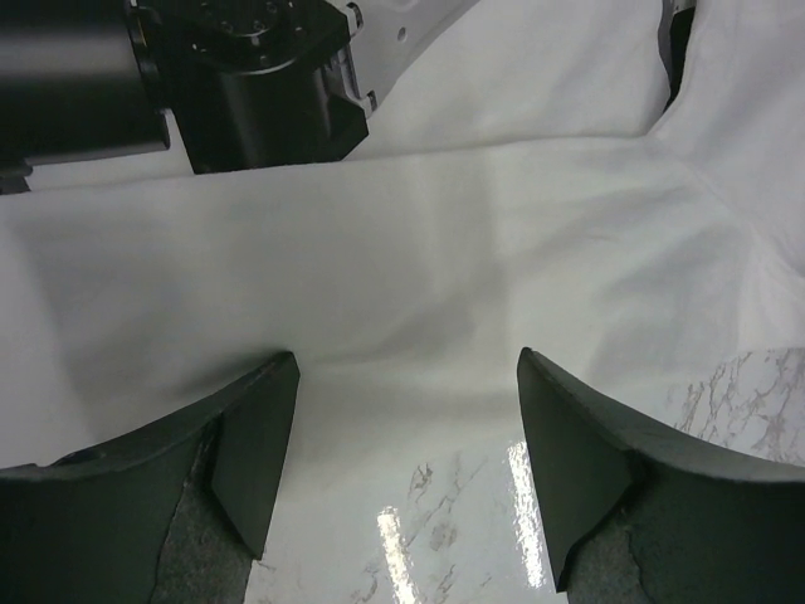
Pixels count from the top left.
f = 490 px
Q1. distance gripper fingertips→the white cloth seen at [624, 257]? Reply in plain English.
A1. I'd put it at 119 mm.

